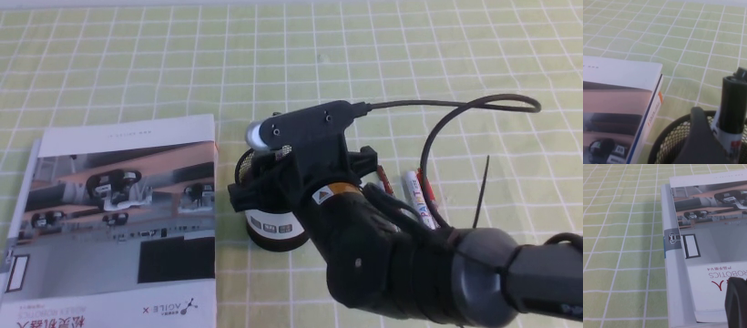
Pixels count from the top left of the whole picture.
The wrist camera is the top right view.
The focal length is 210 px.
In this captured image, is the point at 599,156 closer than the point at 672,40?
Yes

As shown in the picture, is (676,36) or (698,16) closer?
(676,36)

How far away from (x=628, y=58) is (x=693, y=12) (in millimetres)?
234

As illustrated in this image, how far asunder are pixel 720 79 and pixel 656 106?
0.122 m

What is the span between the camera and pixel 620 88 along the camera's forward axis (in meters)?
0.225

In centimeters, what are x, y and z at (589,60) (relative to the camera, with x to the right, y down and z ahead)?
(-9.6, -2.7, 26.2)

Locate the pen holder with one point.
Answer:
[664, 145]

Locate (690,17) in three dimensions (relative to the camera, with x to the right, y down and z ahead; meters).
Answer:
(0.061, -0.154, 0.500)

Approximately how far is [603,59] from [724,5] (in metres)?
0.392

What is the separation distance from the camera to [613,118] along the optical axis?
0.641 ft

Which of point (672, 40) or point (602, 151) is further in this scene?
point (672, 40)

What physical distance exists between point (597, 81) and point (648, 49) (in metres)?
0.190

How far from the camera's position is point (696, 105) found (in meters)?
0.299

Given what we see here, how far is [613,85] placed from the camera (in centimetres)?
22.7

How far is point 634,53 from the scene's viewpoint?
15.56 inches

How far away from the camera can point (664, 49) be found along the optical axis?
0.405m

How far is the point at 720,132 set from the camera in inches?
5.44

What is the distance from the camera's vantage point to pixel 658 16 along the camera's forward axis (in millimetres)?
509
